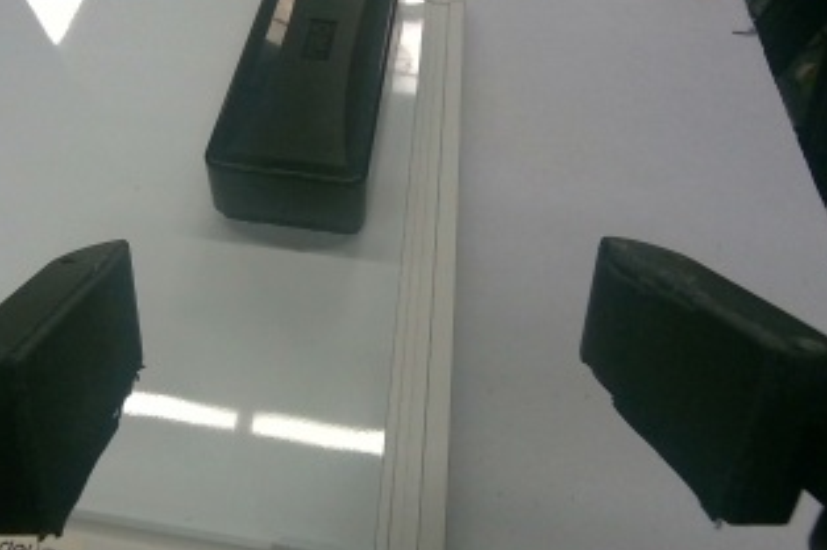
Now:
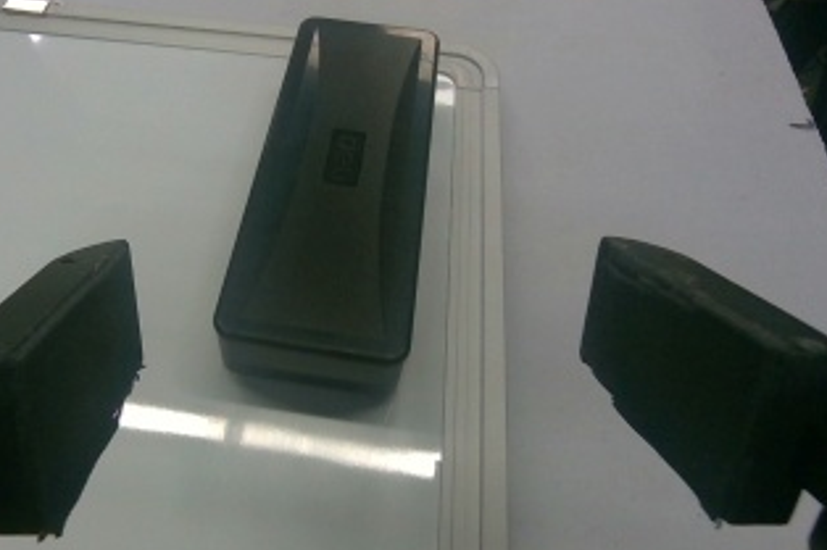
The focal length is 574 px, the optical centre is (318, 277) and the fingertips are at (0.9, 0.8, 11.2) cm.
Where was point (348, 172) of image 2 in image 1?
[321, 50]
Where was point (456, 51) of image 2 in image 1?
out of view
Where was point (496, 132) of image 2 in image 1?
[459, 37]
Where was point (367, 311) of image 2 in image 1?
[333, 144]
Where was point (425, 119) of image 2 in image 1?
[389, 11]
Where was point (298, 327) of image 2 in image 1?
[275, 157]
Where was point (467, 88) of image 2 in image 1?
[435, 2]
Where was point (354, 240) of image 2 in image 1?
[324, 98]
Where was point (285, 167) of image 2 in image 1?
[268, 46]
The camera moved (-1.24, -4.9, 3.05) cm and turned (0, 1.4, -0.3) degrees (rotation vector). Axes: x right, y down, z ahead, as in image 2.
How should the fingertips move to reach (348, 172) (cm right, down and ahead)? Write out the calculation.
Same point in image 1: (321, 50)
Lens distortion: small
Without the rotation = (321, 50) rotated by (0, -1.4, 0.3) degrees = (308, 50)
Shift in y = 50 - 172 = -122 px
Pixels from centre = 50 - 277 = -227 px
Depth = (focal length * move down - pixels from centre * move ahead) / shift = (574 * (-4.9) - (-227) * 3.05) / (-122) = (-2812.6 - (-692.35)) / (-122) = -2120.25 / (-122) = 17.4 cm
Right of the camera = (x - centre x) * depth / focal length = (348 - 318) * 17.4 / 574 = 0.9 cm
Down from the camera = (y - centre y) * depth / focal length = (172 - 277) * 17.4 / 574 = -3.2 cm
Offset = (right, down, depth) - fingertips = (0.9, -3.2, 17.4) - (0.9, 0.8, 11.2) = (0.0, -4.0, 6.2) cm
Between the fingers? no
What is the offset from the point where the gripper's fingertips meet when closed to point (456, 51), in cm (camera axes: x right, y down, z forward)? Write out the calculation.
Same point in image 1: out of view, so can't triangulate
Depth by eye ~ 23.6 cm
Right of the camera = (x - centre x) * depth / focal length = (456 - 318) * 23.6 / 574 = 5.7 cm
Down from the camera = (y - centre y) * depth / focal length = (51 - 277) * 23.6 / 574 = -9.3 cm
Offset = (right, down, depth) - fingertips = (5.7, -9.3, 23.6) - (0.9, 0.8, 11.2) = (4.8, -10.1, 12.4) cm
Between the fingers? no
